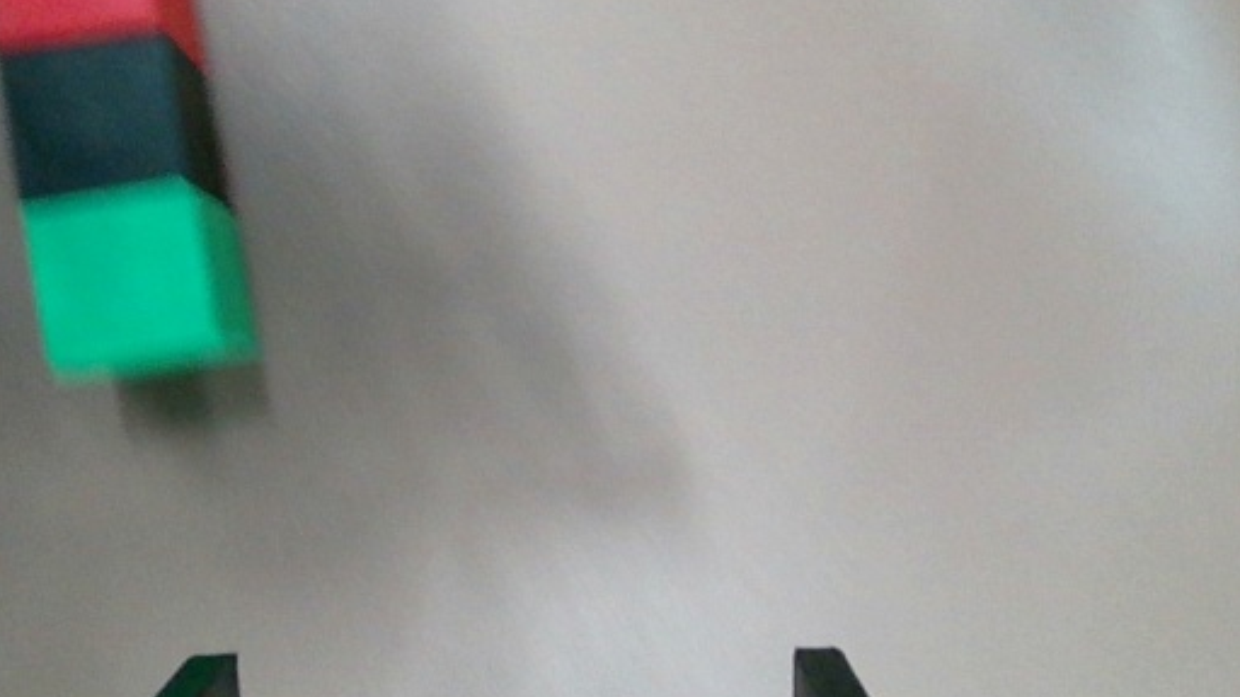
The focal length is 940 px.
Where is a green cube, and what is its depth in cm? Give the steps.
Pixel: (134, 262)
Edges: (34, 295), (243, 264)
Apparent size = sqrt((243 - 34)**2 + (295 - 264)**2) = 211 px
Actual size ~ 4.4 cm
Depth = focal length * actual size / apparent size = 940 * 4.4 / 211 = 19.6 cm
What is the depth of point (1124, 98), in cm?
25.2
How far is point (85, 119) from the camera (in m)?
0.183
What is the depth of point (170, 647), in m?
0.219
